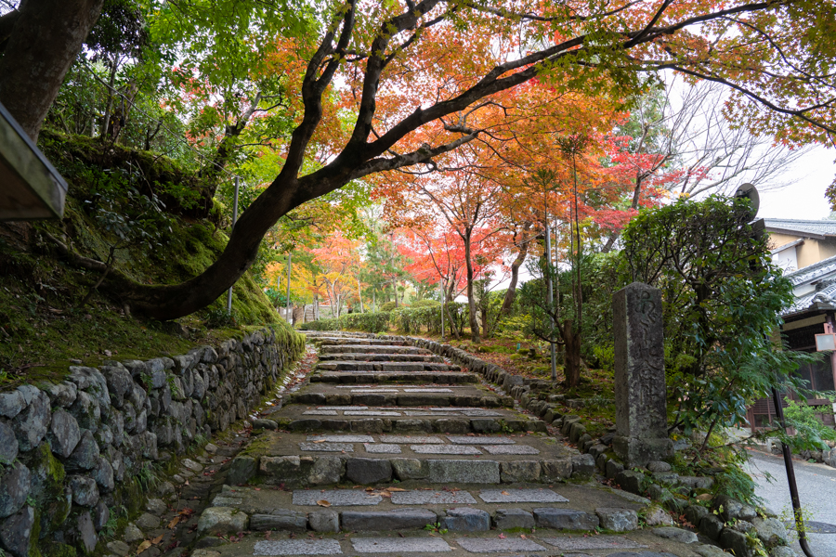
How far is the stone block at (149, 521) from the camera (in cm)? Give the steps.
Edges: (134, 521), (160, 521)
Real span ≈ 18.3 cm
Span in pixels = 160 − 134 = 26 px
Focal length ≈ 460 px
Distance = focal length × real span ÷ span in pixels = 460 × 18.3 ÷ 26 = 323.8 cm
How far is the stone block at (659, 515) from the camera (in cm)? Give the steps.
Edges: (641, 516), (671, 516)
Real span ≈ 26.9 cm
Span in pixels = 671 − 641 = 30 px
Distance = focal length × real span ÷ span in pixels = 460 × 26.9 ÷ 30 = 412.5 cm
